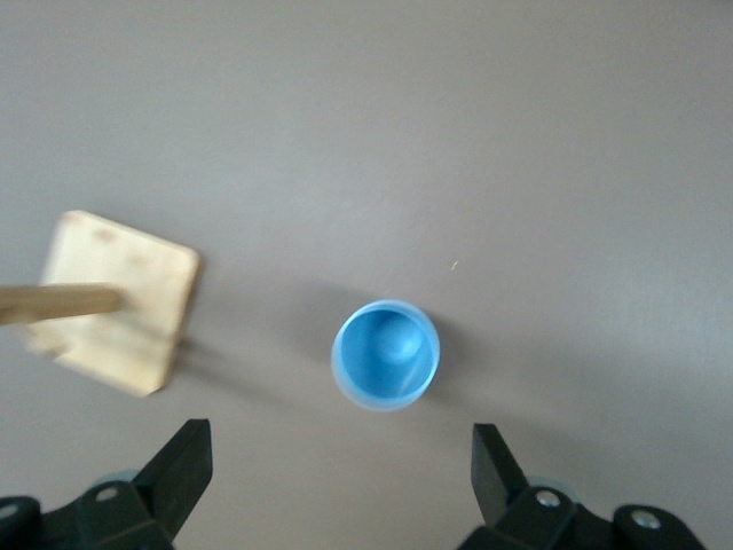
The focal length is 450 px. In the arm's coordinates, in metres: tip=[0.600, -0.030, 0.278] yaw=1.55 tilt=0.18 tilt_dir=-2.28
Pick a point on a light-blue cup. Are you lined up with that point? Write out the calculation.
Light-blue cup: at (385, 354)
Spot straight below the gripper: (399, 350)
Error right in the picture: about -0.014 m
Error up in the picture: about -0.004 m
Picture right, in the arm's axes = (cos(yaw), sin(yaw)) = (cos(1.55), sin(1.55)) = (0.021, 1.000)
Picture up, in the arm's axes = (-sin(yaw), cos(yaw)) = (-1.000, 0.021)
Move = error right * picture right + error up * picture up = -0.014 * (0.021, 1.000) + (-0.004) * (-1.000, 0.021) = (0.004, -0.014) m
Goal = tip + move = (0.600, -0.030) + (0.004, -0.014) = (0.604, -0.044) m
Distance to move = sqrt(0.004^2 + (-0.014)^2) = 0.015 m
Lined up (within 0.02 m)? 0.015 < 0.02, so yes
